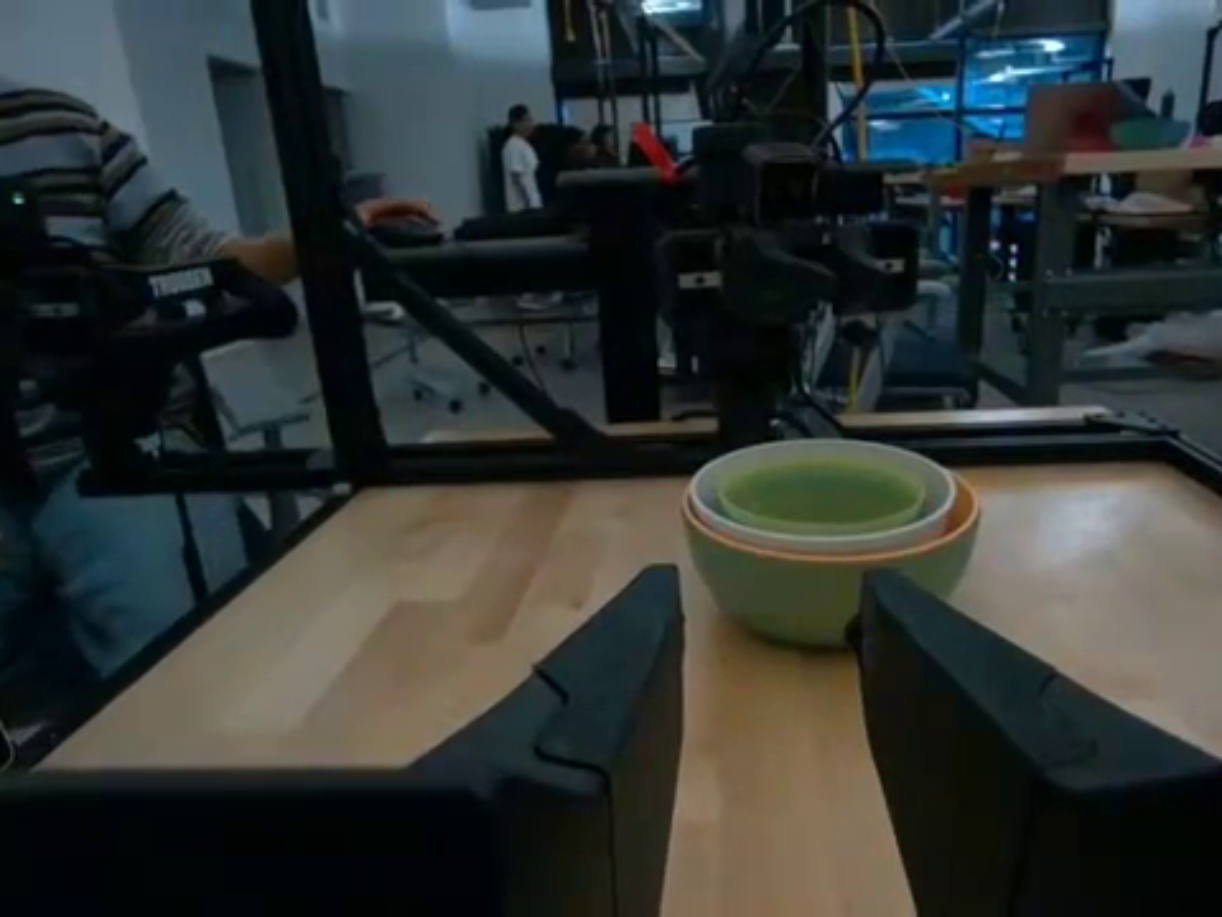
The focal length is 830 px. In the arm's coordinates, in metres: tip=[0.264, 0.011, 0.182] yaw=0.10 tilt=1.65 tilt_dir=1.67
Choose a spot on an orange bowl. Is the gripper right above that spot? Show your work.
Orange bowl: pixel (958, 531)
Where the gripper would land: below the picture
Offset right in the picture ≈ 0.138 m
Offset up in the picture ≈ 0.319 m
Picture right, in the arm's axes = (cos(yaw), sin(yaw)) = (cos(0.10), sin(0.10)) = (0.995, 0.100)
Picture up, in the arm's axes = (-sin(yaw), cos(yaw)) = (-0.100, 0.995)
Move = offset right × picture right + offset up × picture up = 0.138 × (0.995, 0.100) + 0.319 × (-0.100, 0.995) = (0.105, 0.331) m
New position = tip + move = (0.264, 0.011) + (0.105, 0.331) = (0.369, 0.342) m
Length of the move = √(0.105² + 0.331²) = 0.347 m
Lined up (within 0.02 m)? 0.347 ≥ 0.02, so no
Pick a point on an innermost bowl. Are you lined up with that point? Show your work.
Innermost bowl: pixel (826, 492)
Where the gripper would land: below the picture
Offset right in the picture ≈ 0.084 m
Offset up in the picture ≈ 0.423 m
Picture right, in the arm's axes = (cos(yaw), sin(yaw)) = (cos(0.10), sin(0.10)) = (0.995, 0.100)
Picture up, in the arm's axes = (-sin(yaw), cos(yaw)) = (-0.100, 0.995)
Move = offset right × picture right + offset up × picture up = 0.084 × (0.995, 0.100) + 0.423 × (-0.100, 0.995) = (0.041, 0.429) m
New position = tip + move = (0.264, 0.011) + (0.041, 0.429) = (0.305, 0.440) m
Length of the move = √(0.041² + 0.429²) = 0.431 m
Lined up (within 0.02 m)? 0.431 ≥ 0.02, so no
